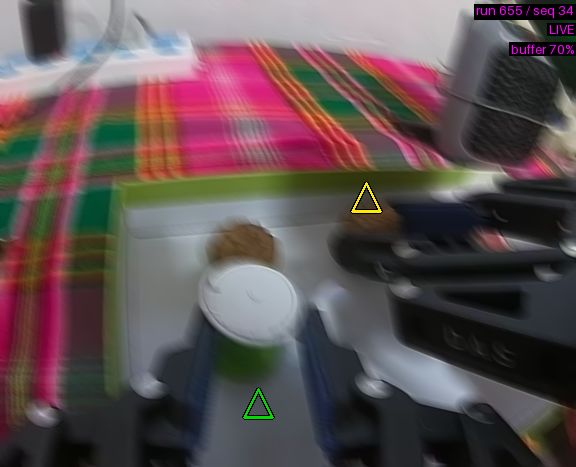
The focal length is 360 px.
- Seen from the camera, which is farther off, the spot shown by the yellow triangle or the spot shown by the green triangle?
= spot shown by the yellow triangle
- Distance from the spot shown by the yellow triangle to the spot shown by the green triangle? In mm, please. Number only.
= 121
